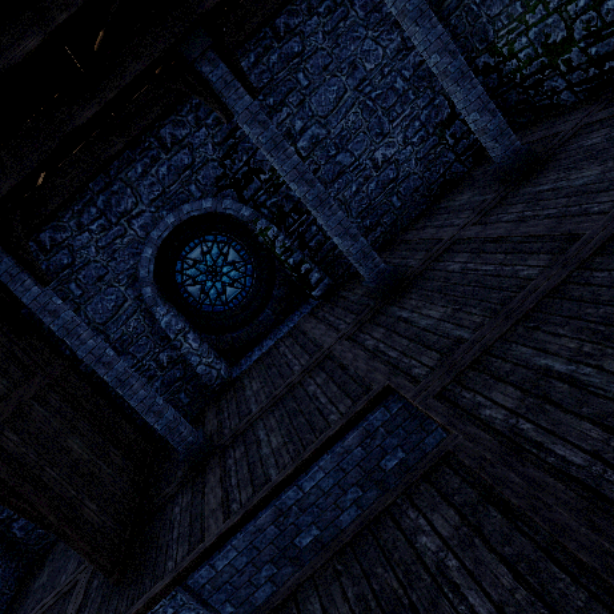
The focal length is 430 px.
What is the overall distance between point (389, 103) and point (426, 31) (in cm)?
285

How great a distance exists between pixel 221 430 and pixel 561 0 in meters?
10.1

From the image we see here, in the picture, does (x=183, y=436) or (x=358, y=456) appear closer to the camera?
(x=358, y=456)

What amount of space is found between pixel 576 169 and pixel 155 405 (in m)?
7.76

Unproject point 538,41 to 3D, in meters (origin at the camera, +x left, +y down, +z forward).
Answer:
(-4.58, -5.31, 9.12)

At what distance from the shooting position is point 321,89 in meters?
9.93

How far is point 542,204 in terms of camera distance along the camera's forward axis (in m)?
6.78

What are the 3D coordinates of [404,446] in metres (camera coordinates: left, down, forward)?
(-1.24, 1.82, 5.69)

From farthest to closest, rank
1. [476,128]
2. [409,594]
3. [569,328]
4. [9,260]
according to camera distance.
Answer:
[476,128] > [9,260] > [569,328] > [409,594]

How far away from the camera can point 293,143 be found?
9.93m

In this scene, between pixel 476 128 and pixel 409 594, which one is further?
pixel 476 128

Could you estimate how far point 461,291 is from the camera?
20.7ft

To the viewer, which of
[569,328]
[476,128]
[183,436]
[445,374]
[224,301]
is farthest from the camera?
[224,301]

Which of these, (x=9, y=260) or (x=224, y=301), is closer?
(x=9, y=260)

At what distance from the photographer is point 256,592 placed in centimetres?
549

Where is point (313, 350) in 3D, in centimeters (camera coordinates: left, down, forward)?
(-9, 85, 829)

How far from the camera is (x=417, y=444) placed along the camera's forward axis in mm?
5726

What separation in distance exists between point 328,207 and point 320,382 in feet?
9.91

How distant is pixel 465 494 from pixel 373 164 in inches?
333

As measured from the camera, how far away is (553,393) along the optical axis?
382cm

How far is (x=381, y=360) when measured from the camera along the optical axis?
6.25 metres

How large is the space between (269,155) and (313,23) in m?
4.61

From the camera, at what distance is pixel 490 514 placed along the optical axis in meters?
3.29
